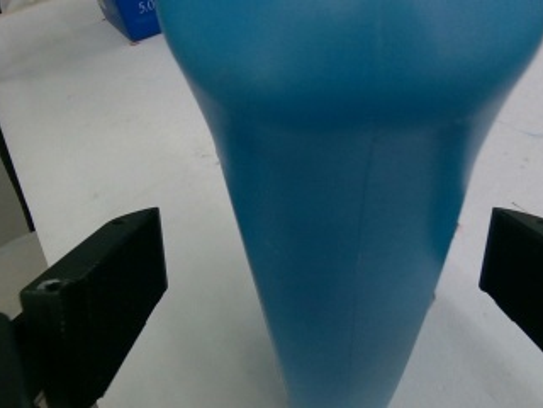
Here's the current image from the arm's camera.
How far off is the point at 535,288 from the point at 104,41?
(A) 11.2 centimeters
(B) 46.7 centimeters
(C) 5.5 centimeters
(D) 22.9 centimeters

(B)

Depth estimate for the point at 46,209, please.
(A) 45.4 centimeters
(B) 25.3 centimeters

(B)

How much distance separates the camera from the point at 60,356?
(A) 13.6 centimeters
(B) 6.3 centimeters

(B)

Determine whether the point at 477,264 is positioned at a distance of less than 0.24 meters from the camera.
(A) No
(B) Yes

(B)

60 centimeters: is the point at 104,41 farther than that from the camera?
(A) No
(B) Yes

(A)

